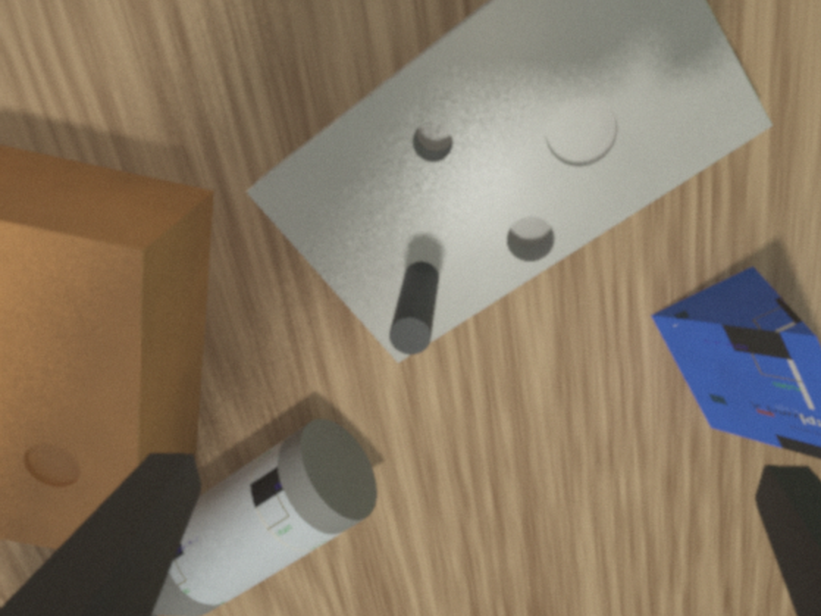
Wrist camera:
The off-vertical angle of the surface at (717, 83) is 90°.
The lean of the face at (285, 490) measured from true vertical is 52°.
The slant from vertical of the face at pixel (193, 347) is 0°.
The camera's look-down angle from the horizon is 62°.
